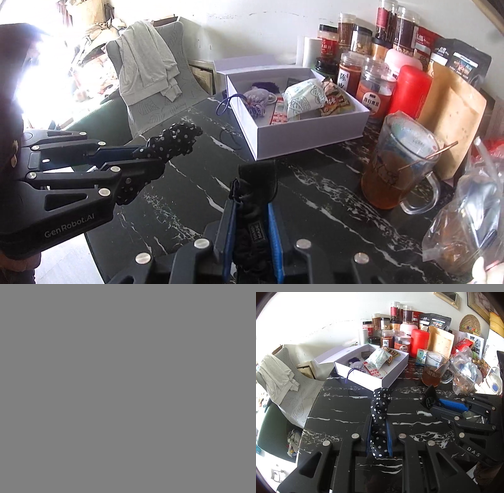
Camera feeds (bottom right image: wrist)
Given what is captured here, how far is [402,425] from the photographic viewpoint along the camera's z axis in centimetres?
23.3

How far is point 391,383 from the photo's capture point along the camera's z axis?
330 mm

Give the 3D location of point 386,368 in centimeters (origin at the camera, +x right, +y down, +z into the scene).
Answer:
(3.5, -10.1, 39.9)

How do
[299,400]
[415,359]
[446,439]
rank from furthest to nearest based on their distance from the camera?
[299,400] → [415,359] → [446,439]

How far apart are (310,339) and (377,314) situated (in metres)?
0.608

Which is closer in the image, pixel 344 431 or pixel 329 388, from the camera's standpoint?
pixel 344 431

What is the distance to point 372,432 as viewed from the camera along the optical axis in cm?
10.9

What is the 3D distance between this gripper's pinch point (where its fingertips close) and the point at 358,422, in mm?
132

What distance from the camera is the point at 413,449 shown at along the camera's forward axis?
61 millimetres

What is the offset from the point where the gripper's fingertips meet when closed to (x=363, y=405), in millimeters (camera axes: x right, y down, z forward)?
(-45, 4, 150)

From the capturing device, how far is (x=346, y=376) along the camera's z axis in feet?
1.177

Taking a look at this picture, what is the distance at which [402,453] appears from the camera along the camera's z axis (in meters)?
0.065

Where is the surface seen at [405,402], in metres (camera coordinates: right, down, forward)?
(0.083, 0.030, 0.284)

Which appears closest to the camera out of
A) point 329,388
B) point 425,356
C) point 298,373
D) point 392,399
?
point 392,399

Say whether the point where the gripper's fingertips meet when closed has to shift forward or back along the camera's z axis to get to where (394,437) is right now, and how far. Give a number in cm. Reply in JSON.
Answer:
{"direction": "back", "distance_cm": 5.2}

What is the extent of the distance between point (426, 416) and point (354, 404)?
21.8cm

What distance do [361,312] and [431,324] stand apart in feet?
1.496

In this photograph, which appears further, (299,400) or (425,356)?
(299,400)

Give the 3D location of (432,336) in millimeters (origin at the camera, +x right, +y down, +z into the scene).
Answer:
(270, -281, 368)

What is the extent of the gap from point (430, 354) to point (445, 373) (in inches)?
7.35

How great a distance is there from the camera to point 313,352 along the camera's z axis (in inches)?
27.22

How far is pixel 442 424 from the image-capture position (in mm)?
222

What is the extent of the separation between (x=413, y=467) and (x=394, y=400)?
0.813 ft

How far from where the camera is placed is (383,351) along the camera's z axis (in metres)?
0.357

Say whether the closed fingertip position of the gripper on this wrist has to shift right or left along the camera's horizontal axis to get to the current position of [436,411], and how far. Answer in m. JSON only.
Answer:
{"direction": "right", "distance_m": 0.088}

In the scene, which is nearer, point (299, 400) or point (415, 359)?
point (415, 359)

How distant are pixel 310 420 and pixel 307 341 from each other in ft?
2.590
